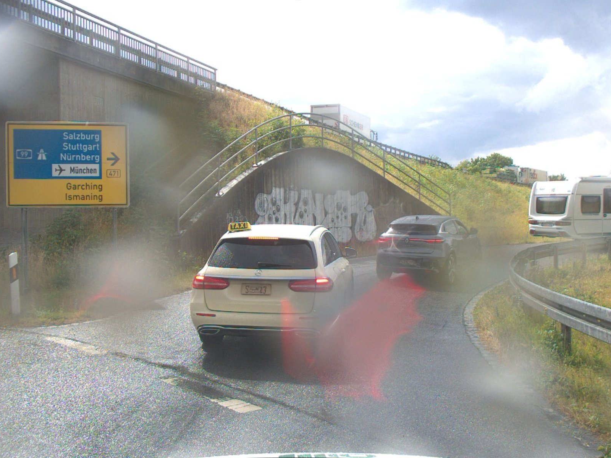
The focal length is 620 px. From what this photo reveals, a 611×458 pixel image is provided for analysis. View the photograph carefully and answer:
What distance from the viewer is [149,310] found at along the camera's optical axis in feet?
34.7

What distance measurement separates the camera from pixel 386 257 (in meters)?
14.2

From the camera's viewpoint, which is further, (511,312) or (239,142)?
(239,142)

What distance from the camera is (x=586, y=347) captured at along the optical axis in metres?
7.39

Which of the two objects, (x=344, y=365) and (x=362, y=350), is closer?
(x=344, y=365)

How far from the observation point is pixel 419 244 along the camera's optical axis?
13.9 meters

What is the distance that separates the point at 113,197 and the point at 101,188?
1.13 ft

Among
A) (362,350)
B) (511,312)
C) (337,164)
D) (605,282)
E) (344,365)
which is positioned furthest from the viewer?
(337,164)

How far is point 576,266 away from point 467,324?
834cm

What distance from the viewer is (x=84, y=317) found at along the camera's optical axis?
10.1 m

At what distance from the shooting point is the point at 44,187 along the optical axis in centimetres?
1338

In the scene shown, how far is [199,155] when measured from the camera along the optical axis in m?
20.2

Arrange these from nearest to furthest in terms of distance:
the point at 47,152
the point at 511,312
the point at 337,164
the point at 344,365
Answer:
the point at 344,365, the point at 511,312, the point at 47,152, the point at 337,164

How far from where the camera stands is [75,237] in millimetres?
16588

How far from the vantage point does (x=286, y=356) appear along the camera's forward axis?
669 cm

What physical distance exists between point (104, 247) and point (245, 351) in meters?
10.7

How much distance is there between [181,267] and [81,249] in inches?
104

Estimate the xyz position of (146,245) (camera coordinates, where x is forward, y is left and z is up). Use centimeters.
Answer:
(1690, 438, -45)

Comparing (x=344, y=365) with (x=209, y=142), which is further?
(x=209, y=142)

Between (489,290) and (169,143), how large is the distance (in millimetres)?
13725

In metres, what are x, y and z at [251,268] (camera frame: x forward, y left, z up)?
(6.82, 0.60, -0.42)

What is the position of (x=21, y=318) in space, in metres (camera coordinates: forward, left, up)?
(9.94, 4.62, -1.38)

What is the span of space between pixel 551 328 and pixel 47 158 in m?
10.8
